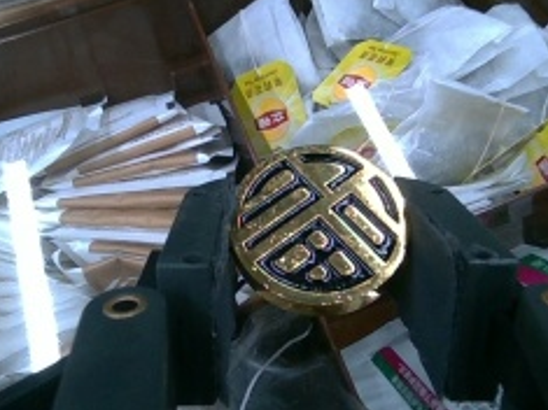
Where in the image can you see any paper sachets?
(57, 182)
Locate a gold knob with one point.
(318, 227)
How far is the point at (460, 215) from where the picture was taken?
8.3 centimeters
Is the point at (222, 105) nearer the camera than the point at (511, 164) is? Answer yes or no.
no
Where in the image can you see any tea bags?
(458, 92)
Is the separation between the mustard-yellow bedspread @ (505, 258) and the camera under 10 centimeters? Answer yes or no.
No mustard-yellow bedspread in view, so I can't say.
